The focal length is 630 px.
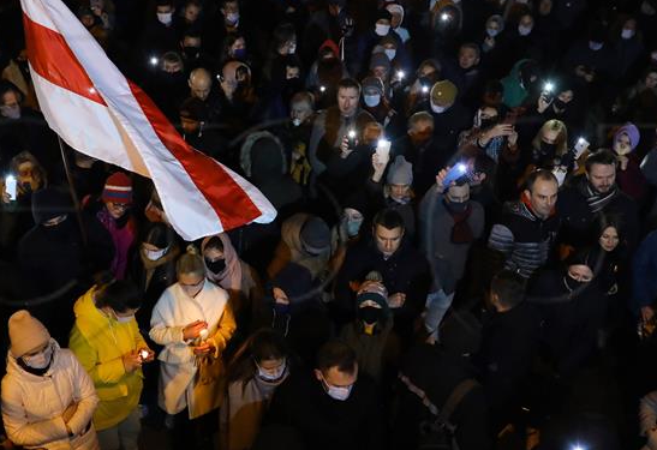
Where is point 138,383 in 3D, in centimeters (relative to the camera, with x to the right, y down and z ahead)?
(-124, 103, 409)

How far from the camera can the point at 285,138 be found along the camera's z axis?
6.34 m

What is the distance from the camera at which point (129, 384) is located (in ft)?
13.1

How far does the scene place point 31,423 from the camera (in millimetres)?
3383

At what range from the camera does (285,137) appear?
6.34 m

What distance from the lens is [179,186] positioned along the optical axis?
368 centimetres

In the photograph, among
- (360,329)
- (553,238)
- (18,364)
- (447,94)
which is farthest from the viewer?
(447,94)

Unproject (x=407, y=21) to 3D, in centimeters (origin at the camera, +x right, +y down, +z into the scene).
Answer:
(125, -324, 990)

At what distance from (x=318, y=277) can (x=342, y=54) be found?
14.9 ft

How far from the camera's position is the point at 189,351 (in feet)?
13.4

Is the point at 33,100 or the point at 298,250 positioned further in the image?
the point at 33,100

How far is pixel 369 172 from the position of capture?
5788 mm

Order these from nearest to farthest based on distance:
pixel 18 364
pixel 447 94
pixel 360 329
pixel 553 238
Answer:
pixel 18 364 → pixel 360 329 → pixel 553 238 → pixel 447 94

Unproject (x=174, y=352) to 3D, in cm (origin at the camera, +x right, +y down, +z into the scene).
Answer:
(-100, 82, 407)

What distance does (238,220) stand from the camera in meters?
3.84

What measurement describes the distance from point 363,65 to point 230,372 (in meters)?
5.53

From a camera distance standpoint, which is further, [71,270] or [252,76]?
[252,76]

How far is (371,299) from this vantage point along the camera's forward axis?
4.05 metres

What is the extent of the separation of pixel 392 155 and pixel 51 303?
128 inches

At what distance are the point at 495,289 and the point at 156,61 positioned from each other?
4.86m

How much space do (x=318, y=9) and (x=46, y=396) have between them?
7.01 metres

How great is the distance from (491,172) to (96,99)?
3470 millimetres

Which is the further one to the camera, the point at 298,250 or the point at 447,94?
the point at 447,94
